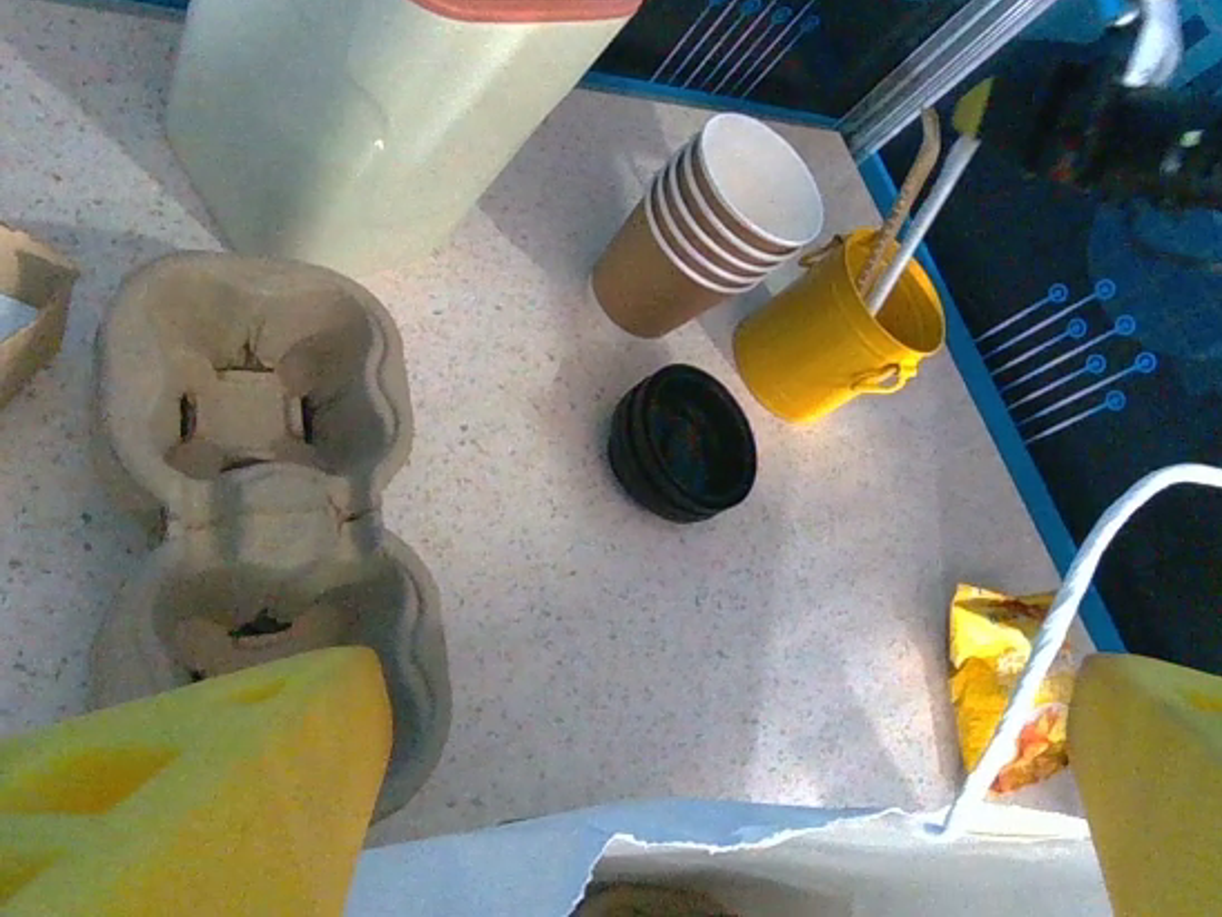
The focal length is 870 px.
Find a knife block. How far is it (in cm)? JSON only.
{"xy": [364, 79], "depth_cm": 32.4}
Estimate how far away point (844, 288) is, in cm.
55.2
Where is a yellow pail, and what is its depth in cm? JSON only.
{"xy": [810, 349], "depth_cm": 57.6}
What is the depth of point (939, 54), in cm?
83.3
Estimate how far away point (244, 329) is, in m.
0.350
